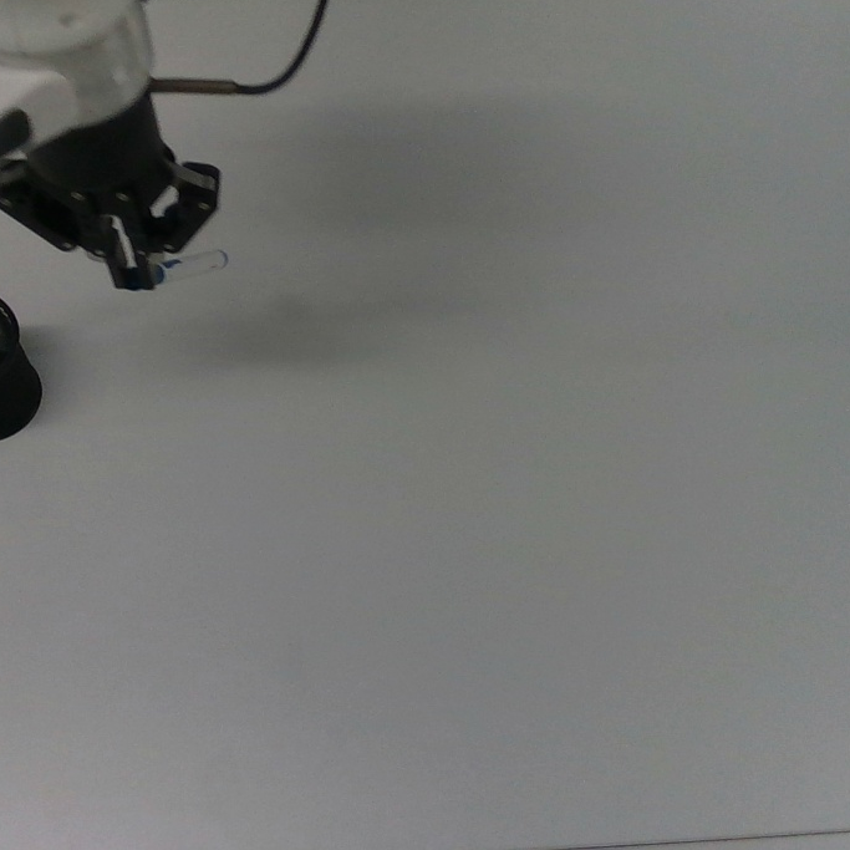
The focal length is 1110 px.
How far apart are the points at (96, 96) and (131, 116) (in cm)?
3.7
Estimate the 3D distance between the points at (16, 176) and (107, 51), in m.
0.147
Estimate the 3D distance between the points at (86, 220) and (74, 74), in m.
0.144
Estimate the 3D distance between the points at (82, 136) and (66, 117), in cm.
2.6
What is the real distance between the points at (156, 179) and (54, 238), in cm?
8.8
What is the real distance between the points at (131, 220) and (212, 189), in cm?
5.1
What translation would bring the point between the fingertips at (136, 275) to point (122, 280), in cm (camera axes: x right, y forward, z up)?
-0.7, -0.8, -0.4
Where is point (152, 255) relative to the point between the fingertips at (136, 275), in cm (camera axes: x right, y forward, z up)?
1.6, -3.2, 0.9
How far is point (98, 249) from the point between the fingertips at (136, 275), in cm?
4.8
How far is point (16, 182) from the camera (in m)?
0.634
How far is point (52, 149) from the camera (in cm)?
56.3
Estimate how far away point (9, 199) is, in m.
0.636
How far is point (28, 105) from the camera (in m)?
0.511
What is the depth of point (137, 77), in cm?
54.0
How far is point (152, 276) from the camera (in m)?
0.707
